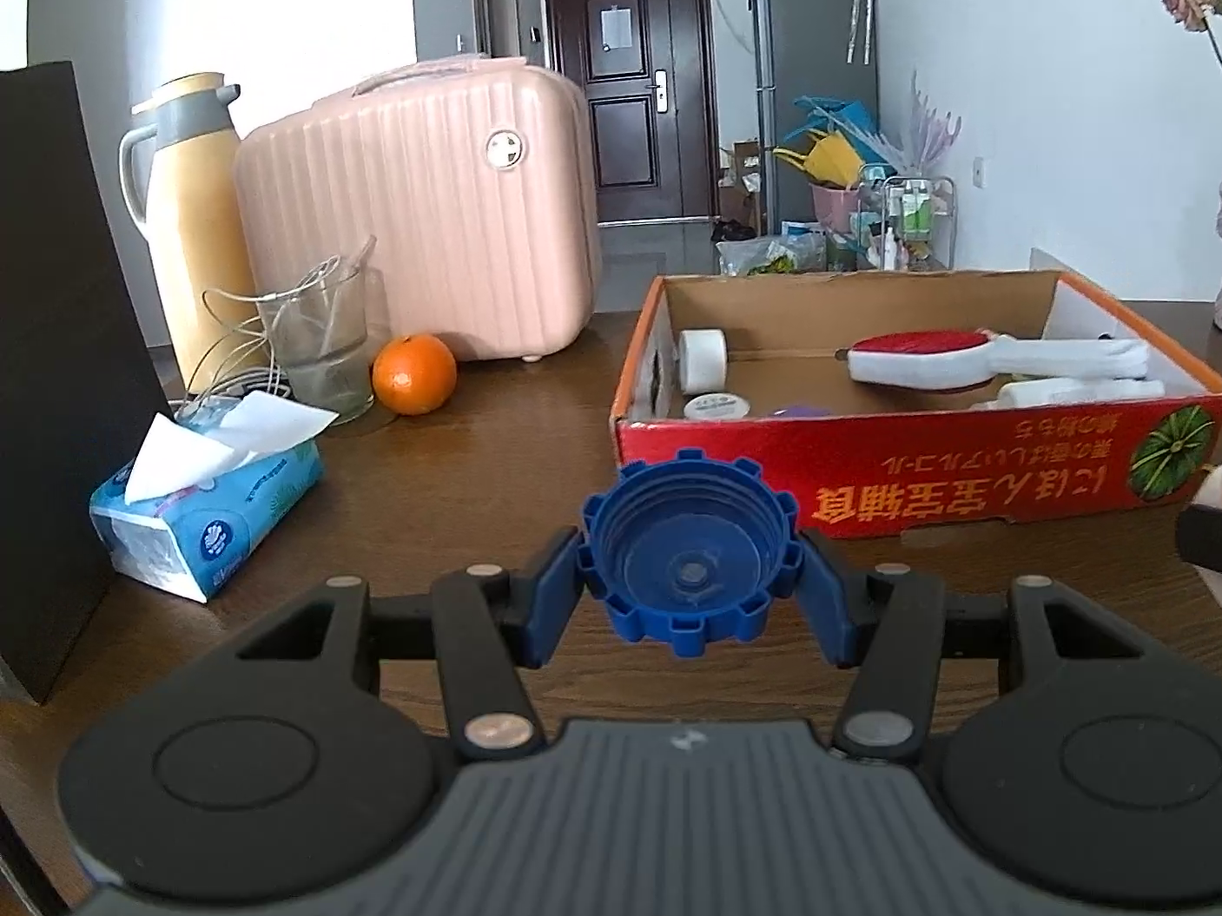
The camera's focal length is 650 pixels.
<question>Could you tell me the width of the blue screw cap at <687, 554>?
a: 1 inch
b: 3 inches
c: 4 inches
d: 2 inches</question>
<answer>d</answer>
